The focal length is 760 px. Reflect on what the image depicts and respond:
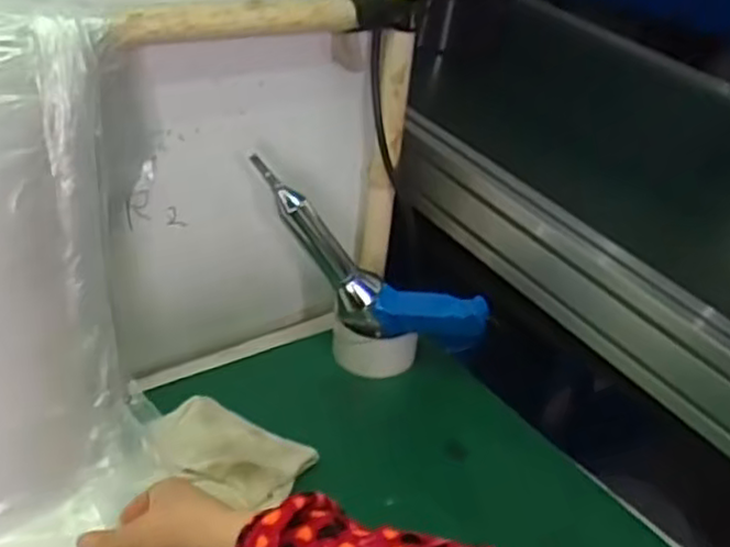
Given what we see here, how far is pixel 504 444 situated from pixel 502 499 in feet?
0.148

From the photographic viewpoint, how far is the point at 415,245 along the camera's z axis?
779 mm

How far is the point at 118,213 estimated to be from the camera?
24.45 inches

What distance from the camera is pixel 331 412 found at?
0.783 meters

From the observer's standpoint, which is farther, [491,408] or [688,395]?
[491,408]

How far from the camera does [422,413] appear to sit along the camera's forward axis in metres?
0.729

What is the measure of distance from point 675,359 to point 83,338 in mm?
456

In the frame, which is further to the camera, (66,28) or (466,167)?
(466,167)

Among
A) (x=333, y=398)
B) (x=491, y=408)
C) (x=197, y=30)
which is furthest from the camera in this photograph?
(x=333, y=398)

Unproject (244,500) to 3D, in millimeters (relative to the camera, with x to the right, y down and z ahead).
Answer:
(-94, 177, 598)

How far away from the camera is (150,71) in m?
0.577

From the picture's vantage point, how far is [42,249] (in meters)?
0.524

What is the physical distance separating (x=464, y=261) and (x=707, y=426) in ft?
0.905

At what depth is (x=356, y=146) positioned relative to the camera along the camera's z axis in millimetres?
744

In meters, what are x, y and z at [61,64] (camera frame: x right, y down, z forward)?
(-0.198, -0.136, 0.501)

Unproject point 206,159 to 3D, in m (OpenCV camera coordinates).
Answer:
(-0.138, -0.099, 0.665)

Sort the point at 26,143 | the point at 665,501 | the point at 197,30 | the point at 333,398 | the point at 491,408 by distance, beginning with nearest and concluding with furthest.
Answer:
the point at 26,143, the point at 197,30, the point at 491,408, the point at 333,398, the point at 665,501

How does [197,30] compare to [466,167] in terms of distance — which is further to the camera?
[466,167]

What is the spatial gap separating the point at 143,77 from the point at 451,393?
15.58 inches

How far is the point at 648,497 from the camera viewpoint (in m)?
1.146

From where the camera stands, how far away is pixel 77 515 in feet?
1.857

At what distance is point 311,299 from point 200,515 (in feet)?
1.227

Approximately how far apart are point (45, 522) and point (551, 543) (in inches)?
15.20
